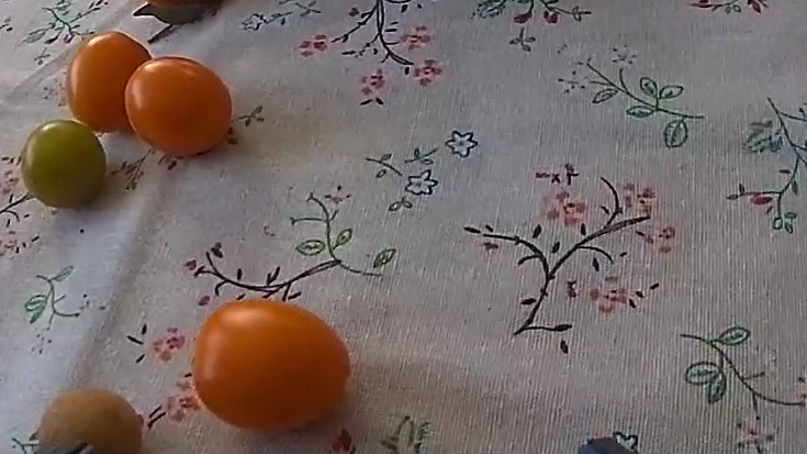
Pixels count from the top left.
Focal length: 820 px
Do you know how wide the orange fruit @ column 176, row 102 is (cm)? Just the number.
3.4

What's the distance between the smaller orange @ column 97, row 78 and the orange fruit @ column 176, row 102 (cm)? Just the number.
4.3

